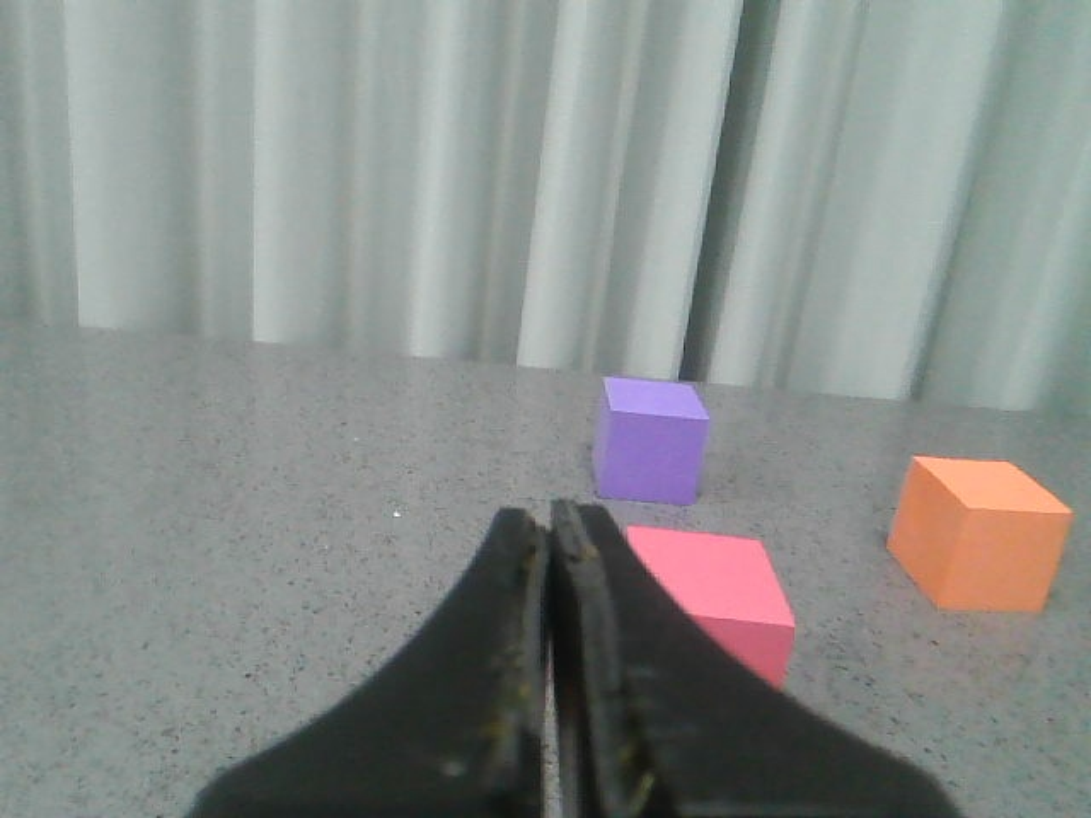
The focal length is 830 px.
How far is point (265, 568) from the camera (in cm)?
41.5
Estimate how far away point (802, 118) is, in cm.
69.0
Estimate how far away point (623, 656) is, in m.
0.077
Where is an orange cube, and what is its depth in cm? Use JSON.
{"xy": [979, 532], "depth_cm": 43.1}
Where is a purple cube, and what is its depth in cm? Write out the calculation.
Pixel: (653, 421)
Endpoints: (645, 499), (656, 382)
Size in pixels = sqrt((656 - 645)^2 + (499 - 382)^2) = 118 px
Physical size: about 7.7 cm
Depth = focal length * physical size / size in pixels = 830 * 7.7 / 118 = 54.2 cm
